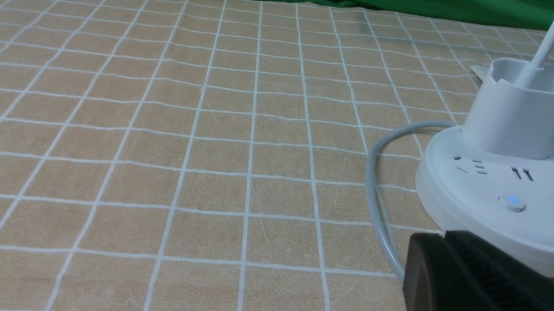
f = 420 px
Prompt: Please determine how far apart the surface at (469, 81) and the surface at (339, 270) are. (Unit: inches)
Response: Somewhere around 12.6 inches.

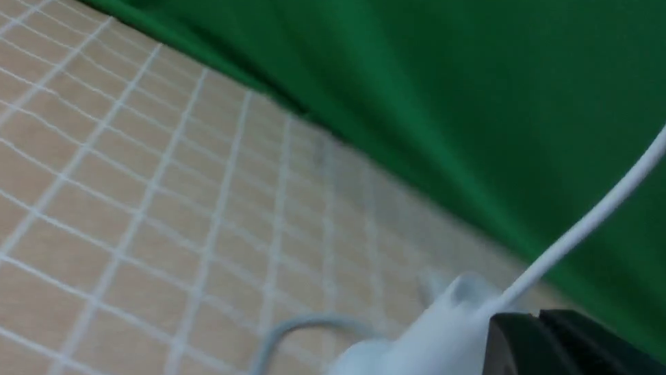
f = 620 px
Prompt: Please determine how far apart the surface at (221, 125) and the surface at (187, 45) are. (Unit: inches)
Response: Somewhere around 5.4 inches.

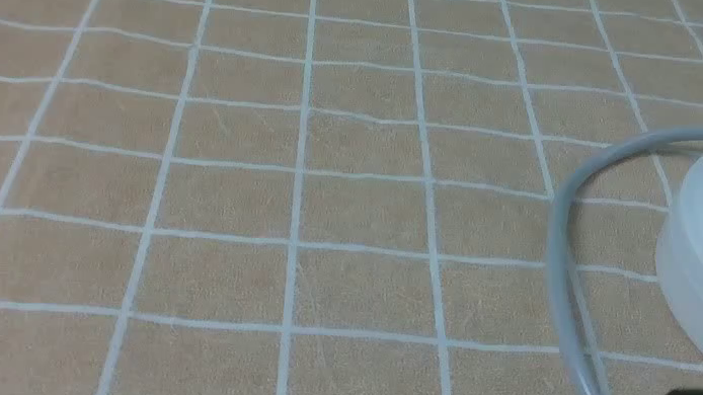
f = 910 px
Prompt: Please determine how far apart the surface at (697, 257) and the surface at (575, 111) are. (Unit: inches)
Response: Somewhere around 4.9 inches.

